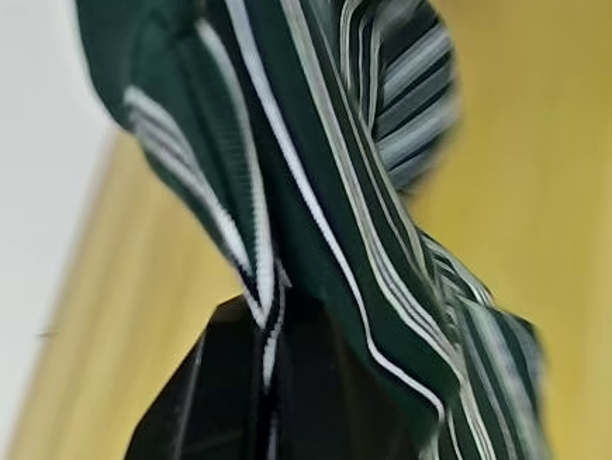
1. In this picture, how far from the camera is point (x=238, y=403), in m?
about 0.060 m
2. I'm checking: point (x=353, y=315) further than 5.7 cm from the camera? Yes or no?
yes
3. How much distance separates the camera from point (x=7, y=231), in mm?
about 536 mm
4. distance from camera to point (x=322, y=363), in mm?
about 67 mm
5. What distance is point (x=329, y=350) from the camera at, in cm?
about 7.0 cm
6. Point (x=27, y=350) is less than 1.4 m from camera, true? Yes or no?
yes
